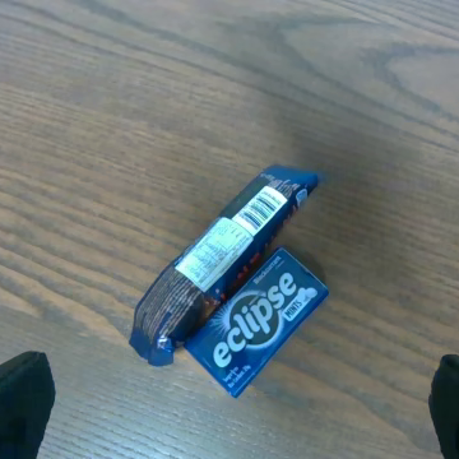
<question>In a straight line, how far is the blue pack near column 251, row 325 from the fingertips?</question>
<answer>roughly 0.12 metres</answer>
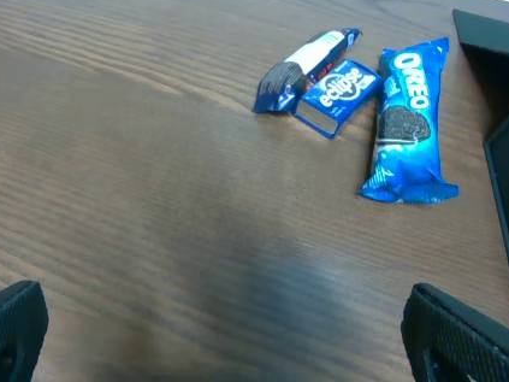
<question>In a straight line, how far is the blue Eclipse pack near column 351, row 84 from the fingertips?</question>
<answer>roughly 0.26 metres</answer>
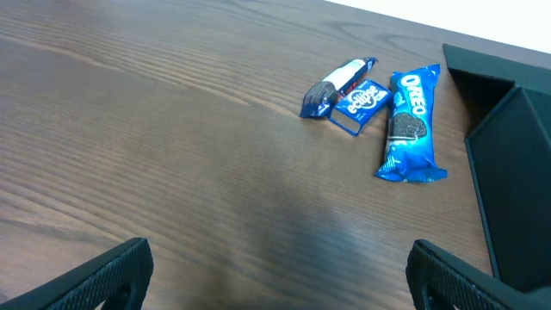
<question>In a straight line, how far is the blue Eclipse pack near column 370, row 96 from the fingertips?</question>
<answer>roughly 0.27 metres</answer>
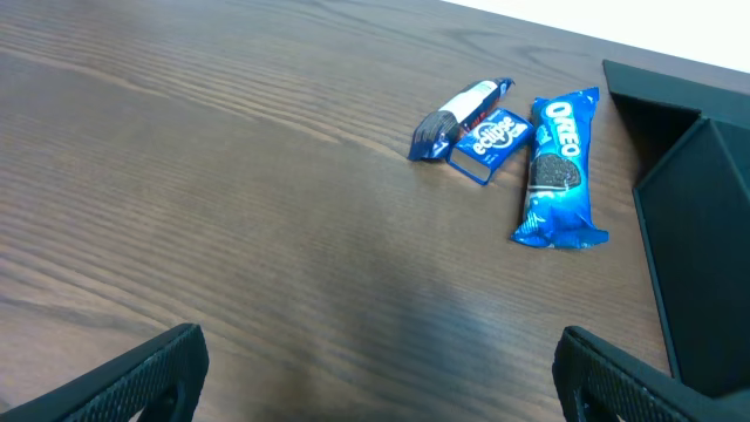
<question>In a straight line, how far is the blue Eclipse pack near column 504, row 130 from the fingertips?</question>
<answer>roughly 0.27 metres</answer>
